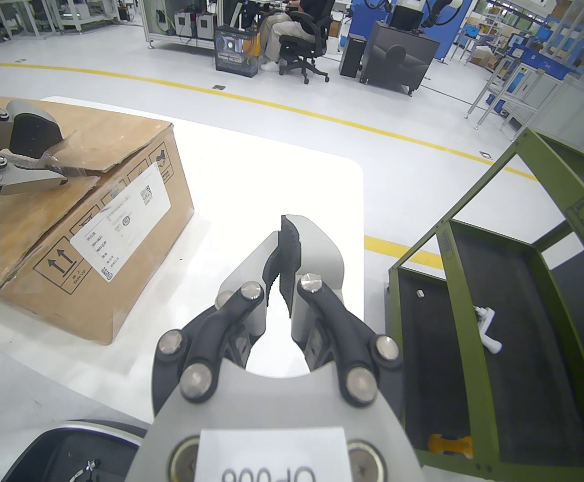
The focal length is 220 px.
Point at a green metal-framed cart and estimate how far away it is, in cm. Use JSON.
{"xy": [467, 387], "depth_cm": 44.4}
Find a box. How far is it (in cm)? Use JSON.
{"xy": [88, 298], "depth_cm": 21.4}
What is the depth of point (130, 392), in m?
0.23
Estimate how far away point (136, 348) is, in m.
0.26
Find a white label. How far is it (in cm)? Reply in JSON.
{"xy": [108, 240], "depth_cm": 22.3}
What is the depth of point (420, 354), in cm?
77.0
